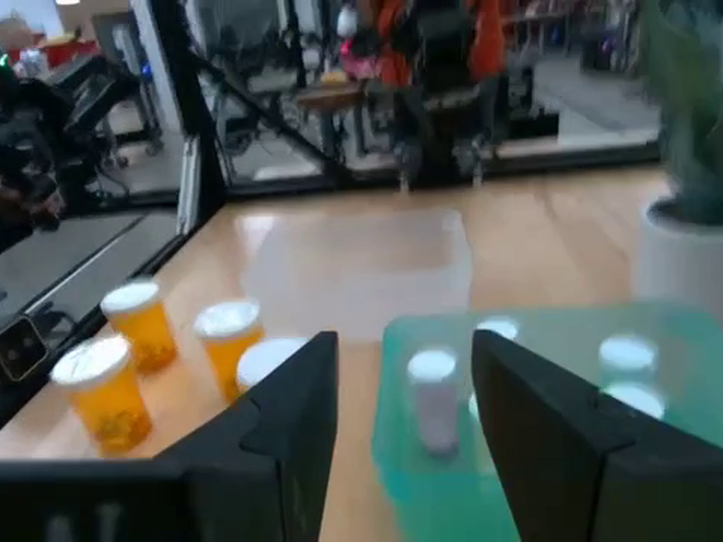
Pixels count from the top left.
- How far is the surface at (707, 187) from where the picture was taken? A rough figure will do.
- 34 centimeters
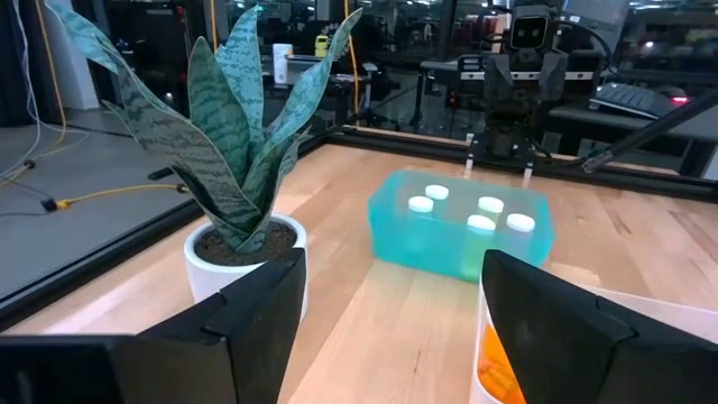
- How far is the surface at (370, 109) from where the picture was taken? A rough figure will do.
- 356 centimeters
